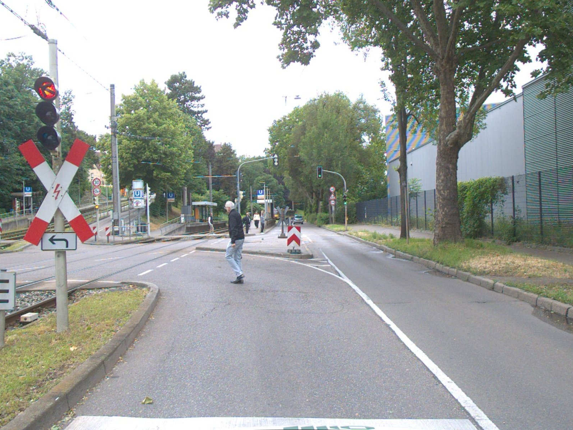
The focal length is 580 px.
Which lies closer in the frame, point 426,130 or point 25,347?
point 25,347

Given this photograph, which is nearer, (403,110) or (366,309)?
(366,309)

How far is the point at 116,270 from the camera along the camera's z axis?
1684cm

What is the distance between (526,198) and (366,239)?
12835 millimetres

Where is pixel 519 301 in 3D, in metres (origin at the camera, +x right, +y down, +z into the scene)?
(4.31, 1.53, 10.59)

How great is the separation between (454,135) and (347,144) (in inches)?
1923

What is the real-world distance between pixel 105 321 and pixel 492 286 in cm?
850

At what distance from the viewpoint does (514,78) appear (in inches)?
732

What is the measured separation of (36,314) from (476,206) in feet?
73.5

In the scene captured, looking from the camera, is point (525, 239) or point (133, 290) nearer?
point (133, 290)

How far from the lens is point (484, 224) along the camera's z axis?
2720 centimetres

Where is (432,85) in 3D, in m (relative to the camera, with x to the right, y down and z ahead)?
(6.01, -5.08, 23.56)

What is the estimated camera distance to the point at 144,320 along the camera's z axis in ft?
25.5

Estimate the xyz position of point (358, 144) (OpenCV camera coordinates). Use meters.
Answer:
(9.40, -8.73, 75.23)

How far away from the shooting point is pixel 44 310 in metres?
10.4

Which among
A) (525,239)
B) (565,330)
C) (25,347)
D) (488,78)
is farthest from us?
(525,239)

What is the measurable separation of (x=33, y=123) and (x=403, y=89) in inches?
2595

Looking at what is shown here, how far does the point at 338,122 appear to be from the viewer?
6852 cm

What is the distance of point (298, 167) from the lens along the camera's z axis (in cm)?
7645

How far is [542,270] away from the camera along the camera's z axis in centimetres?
1349

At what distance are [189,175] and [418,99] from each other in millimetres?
49304

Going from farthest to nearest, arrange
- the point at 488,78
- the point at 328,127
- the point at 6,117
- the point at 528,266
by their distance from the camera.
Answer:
the point at 6,117 > the point at 328,127 > the point at 488,78 > the point at 528,266

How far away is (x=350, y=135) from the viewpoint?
68923mm
